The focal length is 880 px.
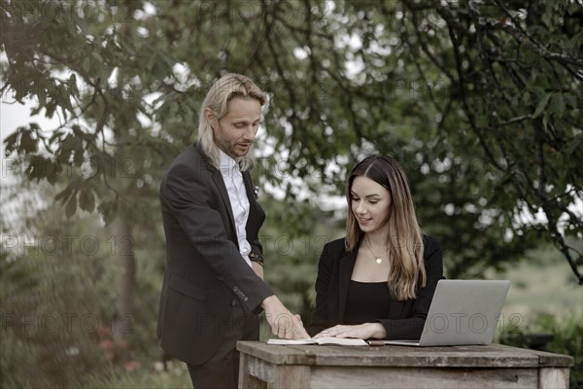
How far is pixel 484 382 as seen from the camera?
9.16 feet

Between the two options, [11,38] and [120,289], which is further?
[120,289]

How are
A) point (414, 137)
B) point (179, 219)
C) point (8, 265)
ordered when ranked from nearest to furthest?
point (179, 219) < point (8, 265) < point (414, 137)

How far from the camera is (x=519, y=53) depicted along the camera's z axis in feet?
19.2

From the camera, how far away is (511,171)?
18.1 ft

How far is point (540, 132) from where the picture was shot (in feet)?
19.6

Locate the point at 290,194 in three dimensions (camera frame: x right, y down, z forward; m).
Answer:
(-0.01, 0.00, 7.95)

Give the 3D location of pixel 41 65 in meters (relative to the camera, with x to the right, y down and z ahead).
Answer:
(-1.59, -0.82, 5.58)

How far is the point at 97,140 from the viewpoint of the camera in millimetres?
6441

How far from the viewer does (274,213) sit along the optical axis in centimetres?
950

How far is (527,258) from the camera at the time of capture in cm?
1112

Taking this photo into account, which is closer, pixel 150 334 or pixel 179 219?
pixel 179 219

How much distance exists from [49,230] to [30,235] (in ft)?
0.90

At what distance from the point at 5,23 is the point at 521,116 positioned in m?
3.40

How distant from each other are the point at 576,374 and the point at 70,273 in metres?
4.69

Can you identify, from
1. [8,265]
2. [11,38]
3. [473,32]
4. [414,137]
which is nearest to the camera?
[11,38]

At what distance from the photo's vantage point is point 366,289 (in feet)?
11.8

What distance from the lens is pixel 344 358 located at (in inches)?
105

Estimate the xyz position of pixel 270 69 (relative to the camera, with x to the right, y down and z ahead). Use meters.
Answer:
(-0.22, -1.33, 9.34)

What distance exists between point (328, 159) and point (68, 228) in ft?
8.79

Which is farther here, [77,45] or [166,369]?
[166,369]

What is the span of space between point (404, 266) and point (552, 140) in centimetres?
295

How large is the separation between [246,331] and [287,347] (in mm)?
747
